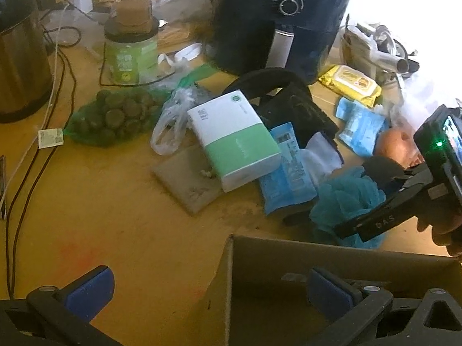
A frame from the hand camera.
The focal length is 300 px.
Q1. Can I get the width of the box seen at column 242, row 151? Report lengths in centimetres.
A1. Roughly 9.1 cm.

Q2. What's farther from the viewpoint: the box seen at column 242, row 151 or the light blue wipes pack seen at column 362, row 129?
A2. It's the light blue wipes pack.

